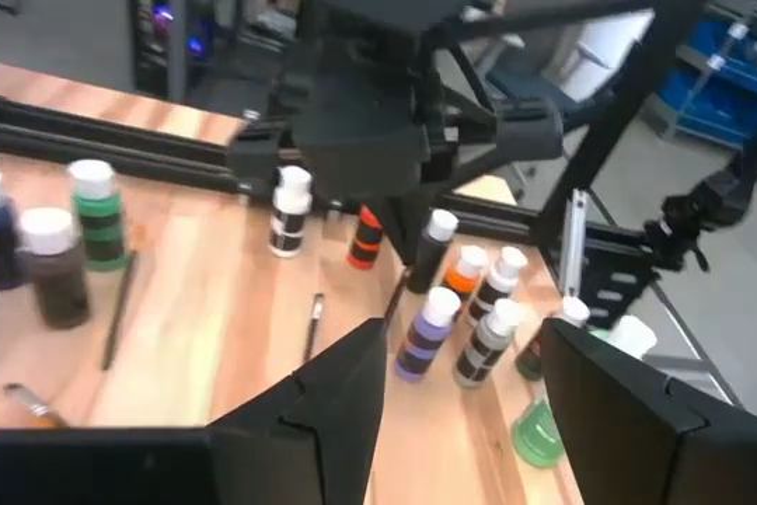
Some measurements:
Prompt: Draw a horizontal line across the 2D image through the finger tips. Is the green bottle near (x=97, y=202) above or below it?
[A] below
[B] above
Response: B

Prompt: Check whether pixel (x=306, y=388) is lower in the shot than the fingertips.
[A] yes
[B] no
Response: A

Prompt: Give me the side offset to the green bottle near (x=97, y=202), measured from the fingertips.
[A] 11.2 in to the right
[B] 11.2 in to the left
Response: B

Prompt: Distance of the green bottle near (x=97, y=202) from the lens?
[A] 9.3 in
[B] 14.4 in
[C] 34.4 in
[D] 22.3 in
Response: B

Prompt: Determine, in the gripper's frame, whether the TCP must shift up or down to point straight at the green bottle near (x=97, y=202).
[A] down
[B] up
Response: A

